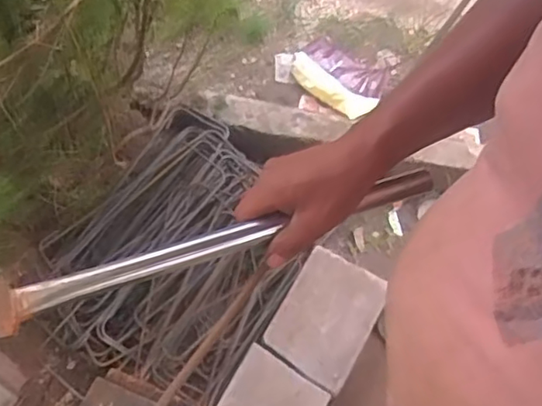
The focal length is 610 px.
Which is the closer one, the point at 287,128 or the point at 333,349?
the point at 333,349

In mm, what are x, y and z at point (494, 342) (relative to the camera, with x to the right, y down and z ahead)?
(119, 75, 323)

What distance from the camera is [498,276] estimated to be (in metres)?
0.325

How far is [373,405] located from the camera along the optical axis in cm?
131.9

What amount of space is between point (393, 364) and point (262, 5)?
1.423 m

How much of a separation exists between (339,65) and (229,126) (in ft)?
1.296

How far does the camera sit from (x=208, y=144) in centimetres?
145.3

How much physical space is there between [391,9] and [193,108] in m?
0.680

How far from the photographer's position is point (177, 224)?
1380 mm

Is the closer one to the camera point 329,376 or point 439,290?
point 439,290

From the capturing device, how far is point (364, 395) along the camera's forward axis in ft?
4.356

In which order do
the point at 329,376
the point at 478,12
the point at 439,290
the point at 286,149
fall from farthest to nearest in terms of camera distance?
the point at 286,149 > the point at 329,376 > the point at 478,12 > the point at 439,290

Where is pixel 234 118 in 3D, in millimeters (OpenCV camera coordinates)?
(-89, -206, 1496)

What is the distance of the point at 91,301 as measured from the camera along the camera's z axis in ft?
4.136

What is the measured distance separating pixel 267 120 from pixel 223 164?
0.596ft

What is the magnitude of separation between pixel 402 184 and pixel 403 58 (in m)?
1.250

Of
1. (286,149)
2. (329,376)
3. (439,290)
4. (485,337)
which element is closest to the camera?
(485,337)

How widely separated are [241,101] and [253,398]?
0.711 m

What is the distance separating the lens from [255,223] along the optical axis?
494mm

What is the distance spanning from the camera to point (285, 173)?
48.7 cm

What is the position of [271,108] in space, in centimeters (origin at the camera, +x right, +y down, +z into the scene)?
(0.0, -23.6, 152.8)

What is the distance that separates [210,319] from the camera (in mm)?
1359

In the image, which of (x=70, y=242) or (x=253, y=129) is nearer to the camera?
(x=70, y=242)
